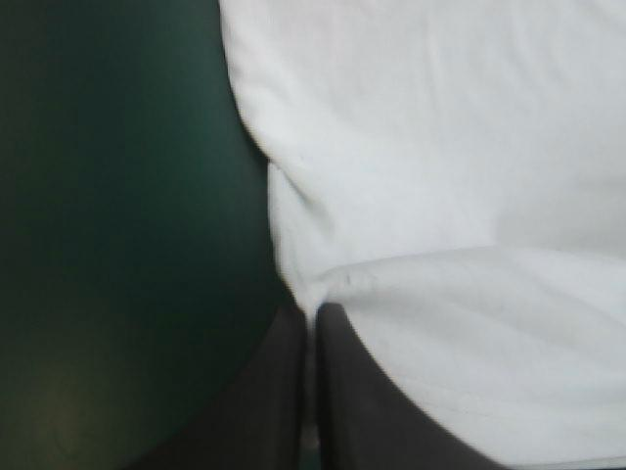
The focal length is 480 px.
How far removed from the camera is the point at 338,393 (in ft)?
0.258

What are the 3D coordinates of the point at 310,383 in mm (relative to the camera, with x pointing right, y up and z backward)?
(0, -40, -114)

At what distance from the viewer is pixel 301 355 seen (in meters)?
0.097

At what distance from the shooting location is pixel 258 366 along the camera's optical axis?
0.087 meters

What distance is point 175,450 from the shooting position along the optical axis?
62 mm

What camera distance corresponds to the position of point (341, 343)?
0.095 metres

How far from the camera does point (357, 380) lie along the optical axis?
82 mm

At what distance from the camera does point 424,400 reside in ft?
0.663

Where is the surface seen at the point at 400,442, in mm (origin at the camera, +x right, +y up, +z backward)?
(12, -30, -64)

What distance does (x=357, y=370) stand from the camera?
85 mm

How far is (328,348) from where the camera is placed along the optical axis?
93mm

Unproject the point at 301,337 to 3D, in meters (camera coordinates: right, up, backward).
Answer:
(-0.001, -0.026, -0.100)
